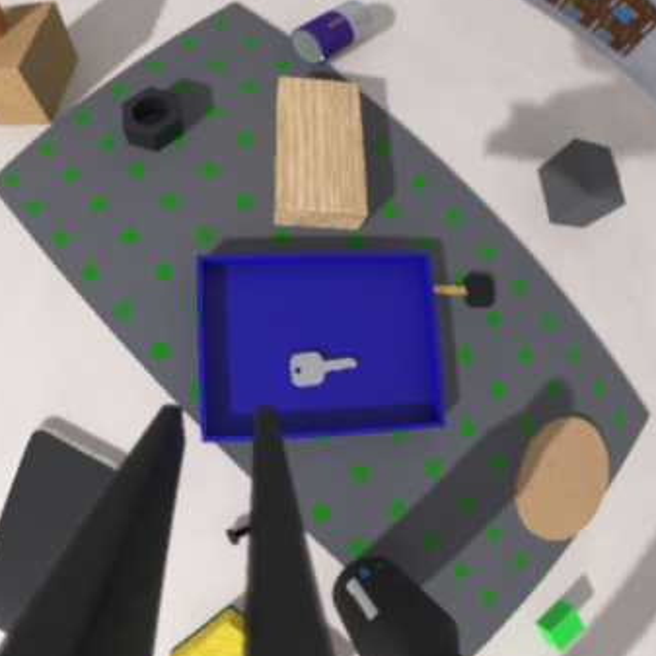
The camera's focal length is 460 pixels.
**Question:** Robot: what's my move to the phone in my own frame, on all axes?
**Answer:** You'd move 13.3 centimeters left, 14.7 centimeters down and 9.3 centimeters forward.

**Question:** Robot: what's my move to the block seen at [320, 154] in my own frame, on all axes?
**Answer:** You'd move 4.3 centimeters right, 4.8 centimeters up and 20.9 centimeters forward.

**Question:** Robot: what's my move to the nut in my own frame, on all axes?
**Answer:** You'd move 7.3 centimeters left, 8.3 centimeters up and 24.6 centimeters forward.

